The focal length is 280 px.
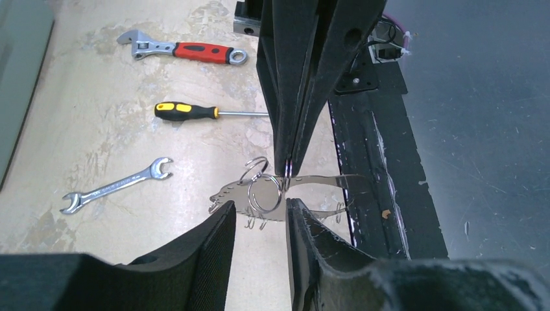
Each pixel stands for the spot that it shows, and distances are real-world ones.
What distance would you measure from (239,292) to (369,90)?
350 mm

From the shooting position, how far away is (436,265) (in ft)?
0.112

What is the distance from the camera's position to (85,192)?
41.7 centimetres

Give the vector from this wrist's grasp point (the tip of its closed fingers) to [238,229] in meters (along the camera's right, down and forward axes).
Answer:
(-0.048, 0.072, 0.230)

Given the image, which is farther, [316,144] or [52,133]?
[52,133]

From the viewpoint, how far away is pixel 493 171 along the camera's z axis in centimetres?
37.5

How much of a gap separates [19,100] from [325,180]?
0.527 metres

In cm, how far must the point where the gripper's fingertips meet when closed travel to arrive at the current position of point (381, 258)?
26.1

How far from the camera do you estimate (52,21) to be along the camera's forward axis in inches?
22.36

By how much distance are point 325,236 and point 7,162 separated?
0.566 metres

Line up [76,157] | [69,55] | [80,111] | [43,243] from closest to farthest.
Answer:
1. [43,243]
2. [76,157]
3. [80,111]
4. [69,55]

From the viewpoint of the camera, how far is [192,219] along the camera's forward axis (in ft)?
1.272

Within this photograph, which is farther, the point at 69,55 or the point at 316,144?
the point at 69,55

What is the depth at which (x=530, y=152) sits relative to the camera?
14.99 inches

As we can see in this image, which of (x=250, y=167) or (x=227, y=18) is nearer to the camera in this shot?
(x=250, y=167)

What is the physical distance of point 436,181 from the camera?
1.233ft

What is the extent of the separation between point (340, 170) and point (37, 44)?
60.1cm

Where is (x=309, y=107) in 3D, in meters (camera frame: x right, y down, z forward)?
(0.015, -0.025, 0.137)

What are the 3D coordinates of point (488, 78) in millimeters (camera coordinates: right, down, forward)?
(328, -126, 433)

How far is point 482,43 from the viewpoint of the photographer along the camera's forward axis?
0.460 meters

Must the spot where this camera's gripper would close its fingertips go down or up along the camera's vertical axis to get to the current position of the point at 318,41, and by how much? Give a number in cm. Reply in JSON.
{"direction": "up", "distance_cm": 7.6}

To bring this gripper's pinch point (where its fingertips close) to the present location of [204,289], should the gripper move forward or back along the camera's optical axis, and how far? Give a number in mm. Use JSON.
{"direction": "back", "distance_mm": 65}

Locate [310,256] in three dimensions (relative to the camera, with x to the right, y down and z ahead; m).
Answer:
(0.009, 0.029, 0.082)

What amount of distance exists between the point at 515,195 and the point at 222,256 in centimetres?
41.6

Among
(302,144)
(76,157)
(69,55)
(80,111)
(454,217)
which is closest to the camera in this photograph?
(302,144)

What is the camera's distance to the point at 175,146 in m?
0.436

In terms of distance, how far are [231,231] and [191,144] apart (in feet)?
1.087
